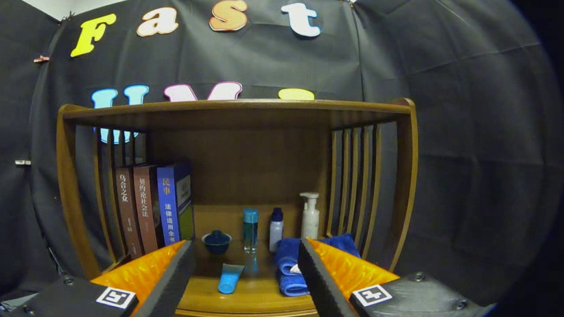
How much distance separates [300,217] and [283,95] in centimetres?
72.6

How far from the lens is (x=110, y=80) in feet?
3.001

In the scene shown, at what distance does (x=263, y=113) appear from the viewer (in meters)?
0.345

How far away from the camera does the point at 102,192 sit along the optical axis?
36.9 cm

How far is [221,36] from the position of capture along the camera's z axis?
1.043m

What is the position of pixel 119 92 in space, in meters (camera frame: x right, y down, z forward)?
(-0.862, -0.412, 0.936)

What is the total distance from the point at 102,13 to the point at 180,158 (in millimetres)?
1512

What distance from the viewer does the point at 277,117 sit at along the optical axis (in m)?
0.397

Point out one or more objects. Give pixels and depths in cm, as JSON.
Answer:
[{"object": "white pump dispenser bottle", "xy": [309, 216], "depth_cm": 57.1}, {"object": "wooden top shelf", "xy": [240, 109], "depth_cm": 30.2}, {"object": "polished wooden countertop", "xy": [247, 296], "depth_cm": 36.3}, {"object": "teal cap", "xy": [250, 215], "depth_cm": 54.4}, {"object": "folded blue towel", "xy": [289, 256], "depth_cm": 41.6}, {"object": "brown wooden cabinet", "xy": [408, 186], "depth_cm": 32.1}]

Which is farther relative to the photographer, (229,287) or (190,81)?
(190,81)

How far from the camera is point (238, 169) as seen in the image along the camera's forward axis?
2.103 ft

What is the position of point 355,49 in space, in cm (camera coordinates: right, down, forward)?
(48.0, -75.4, 118.9)

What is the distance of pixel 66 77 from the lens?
820mm

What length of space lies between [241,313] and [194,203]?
412 mm

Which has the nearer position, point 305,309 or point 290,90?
point 305,309

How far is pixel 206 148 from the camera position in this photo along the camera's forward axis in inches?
24.63

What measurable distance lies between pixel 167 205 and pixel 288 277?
311 mm

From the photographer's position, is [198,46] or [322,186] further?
[198,46]
